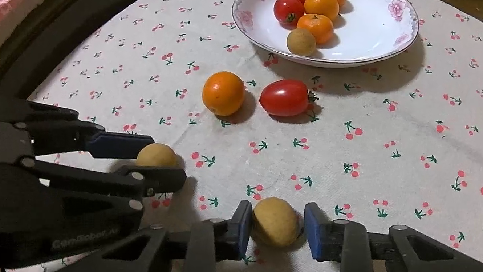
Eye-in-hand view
I'd like to know the width of the red tomato @ column 283, row 96.

0.036 m

Need the farther of the red tomato @ column 283, row 96 and the white flowered plate from the camera.

the white flowered plate

